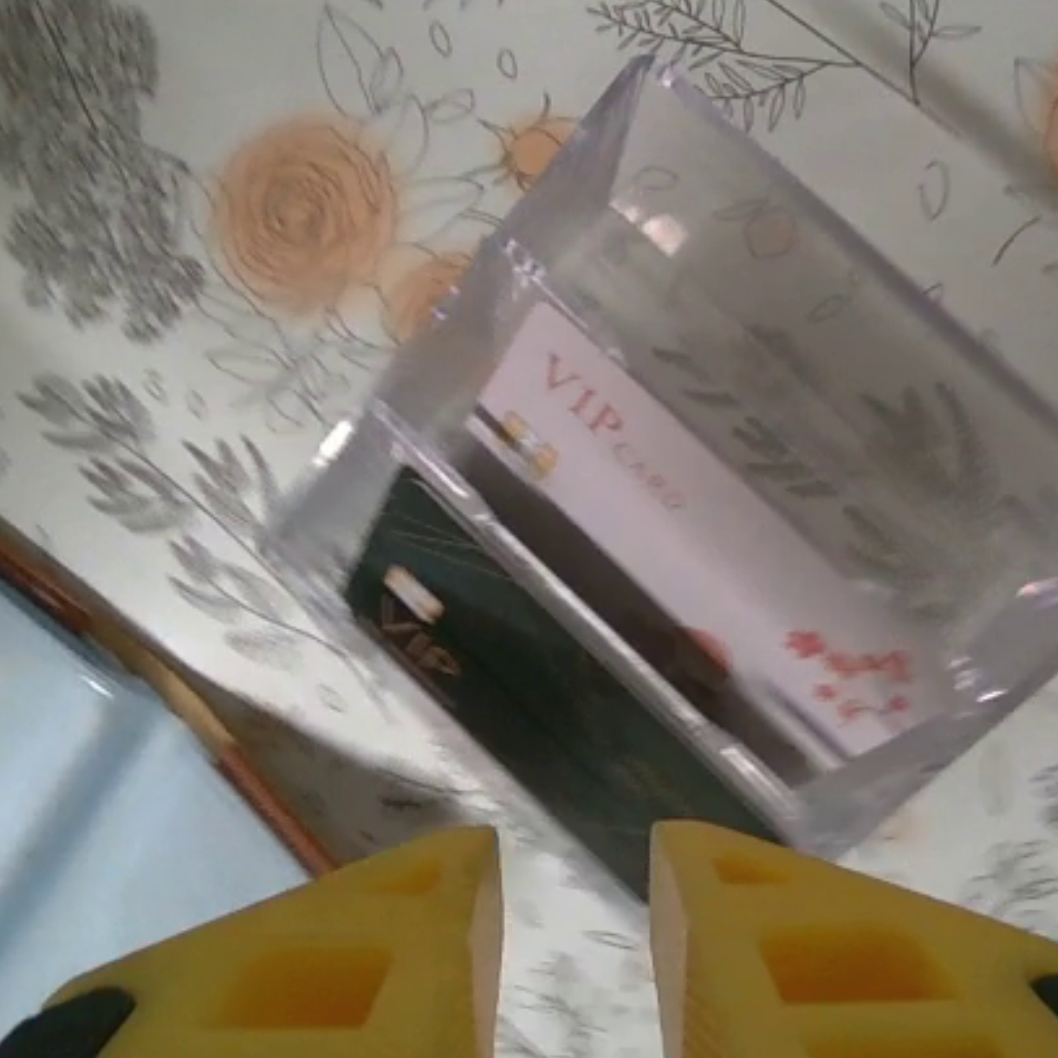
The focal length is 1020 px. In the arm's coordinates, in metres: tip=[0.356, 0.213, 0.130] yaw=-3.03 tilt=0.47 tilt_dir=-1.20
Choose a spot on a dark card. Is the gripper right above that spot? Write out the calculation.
Dark card: pixel (534, 679)
Where the gripper would land: (628, 707)
Gap right in the image ≈ -0.017 m
Gap up in the image ≈ 0.004 m
Image right, in the arm's axes = (cos(yaw), sin(yaw)) = (cos(-3.03), sin(-3.03)) = (-0.994, -0.111)
Image up, in the arm's axes = (-sin(yaw), cos(yaw)) = (0.111, -0.994)
Move = gap right × image right + gap up × image up = -0.017 × (-0.994, -0.111) + 0.004 × (0.111, -0.994) = (0.017, -0.002) m
New position = tip + move = (0.356, 0.213) + (0.017, -0.002) = (0.373, 0.211) m
Length of the move = √(0.017² + (-0.002)²) = 0.017 m
Lined up (within 0.02 m)? 0.017 < 0.02, so yes
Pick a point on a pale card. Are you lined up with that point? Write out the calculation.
Pale card: pixel (713, 547)
Where the gripper would land: (628, 707)
Gap right in the image ≈ 0.014 m
Gap up in the image ≈ 0.027 m
Image right, in the arm's axes = (cos(yaw), sin(yaw)) = (cos(-3.03), sin(-3.03)) = (-0.994, -0.111)
Image up, in the arm's axes = (-sin(yaw), cos(yaw)) = (0.111, -0.994)
Move = gap right × image right + gap up × image up = 0.014 × (-0.994, -0.111) + 0.027 × (0.111, -0.994) = (-0.011, -0.028) m
New position = tip + move = (0.356, 0.213) + (-0.011, -0.028) = (0.345, 0.185) m
Length of the move = √((-0.011)² + (-0.028)²) = 0.030 m
Lined up (within 0.02 m)? 0.030 ≥ 0.02, so no
